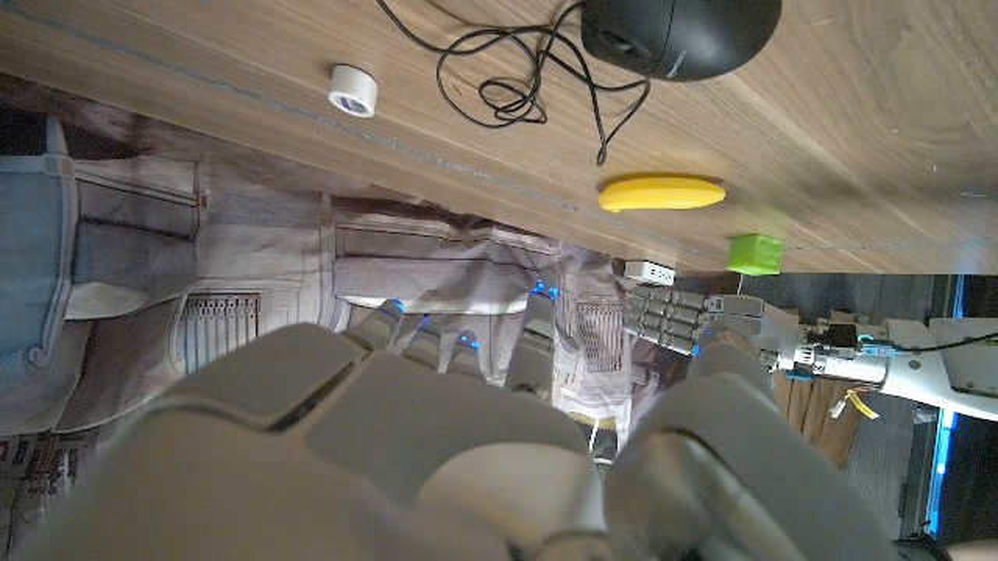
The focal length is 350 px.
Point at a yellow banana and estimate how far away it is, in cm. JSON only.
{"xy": [663, 192], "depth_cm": 42.2}
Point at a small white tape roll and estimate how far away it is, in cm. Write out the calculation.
Location: (356, 88)
Opposite edges: (350, 114), (356, 68)
Size in the image = sqrt((356 - 350)**2 + (114 - 68)**2) = 46 px
True size ~ 4.3 cm
Distance = focal length * true size / size in the image = 350 * 4.3 / 46 = 32.7 cm
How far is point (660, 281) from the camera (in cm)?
104.4
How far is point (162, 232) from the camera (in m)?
0.57
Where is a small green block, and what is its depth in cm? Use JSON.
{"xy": [760, 253], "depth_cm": 59.2}
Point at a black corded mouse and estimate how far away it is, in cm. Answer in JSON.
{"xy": [679, 36], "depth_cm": 18.8}
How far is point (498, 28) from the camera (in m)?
0.24
